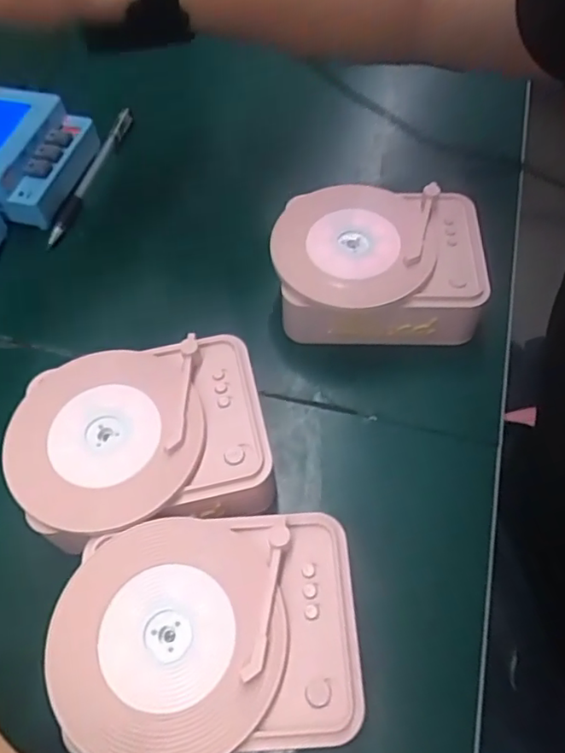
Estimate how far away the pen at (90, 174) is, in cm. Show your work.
Edges: (130, 111), (48, 249)
Actual size across the line of sight ≈ 13.1 cm
Apparent size = √((130 - 48)² + (249 - 111)²) = 161 px
Focal length ≈ 580 px
Distance = focal length · actual size / apparent size = 580 · 13.1 / 161 = 47.2 cm
